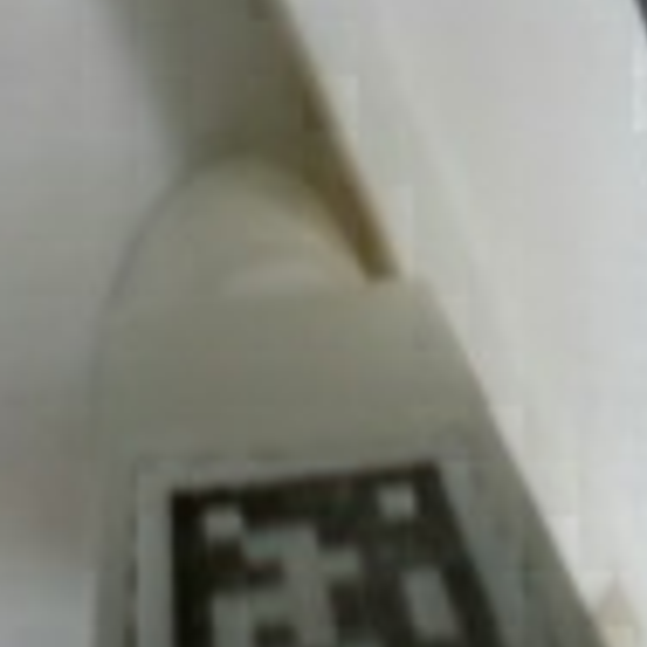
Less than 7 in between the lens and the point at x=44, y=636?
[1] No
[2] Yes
[2]
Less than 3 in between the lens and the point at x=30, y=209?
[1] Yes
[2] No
[2]
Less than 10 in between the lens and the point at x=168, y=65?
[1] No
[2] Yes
[2]
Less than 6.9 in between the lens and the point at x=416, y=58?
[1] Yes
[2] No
[1]
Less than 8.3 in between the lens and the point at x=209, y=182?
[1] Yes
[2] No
[1]
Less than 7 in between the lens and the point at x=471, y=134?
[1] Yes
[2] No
[1]
